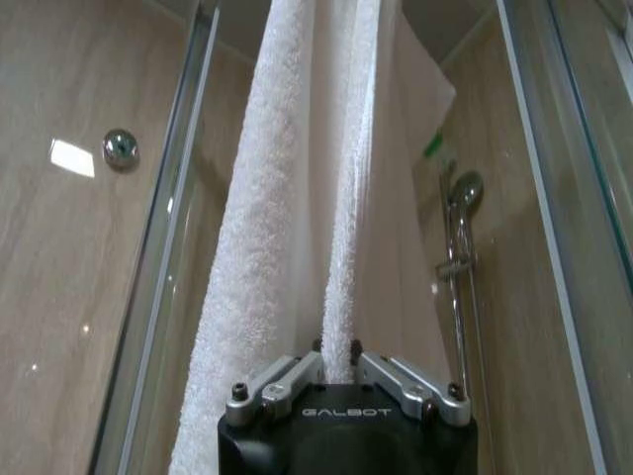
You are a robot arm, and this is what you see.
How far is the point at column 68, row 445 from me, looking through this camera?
About 715 mm

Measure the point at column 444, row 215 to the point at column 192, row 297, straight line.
About 802 mm

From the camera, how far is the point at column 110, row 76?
About 994 mm

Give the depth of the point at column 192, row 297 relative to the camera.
About 864 mm

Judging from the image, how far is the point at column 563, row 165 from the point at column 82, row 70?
About 1203 mm

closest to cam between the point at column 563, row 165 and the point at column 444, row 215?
The point at column 563, row 165

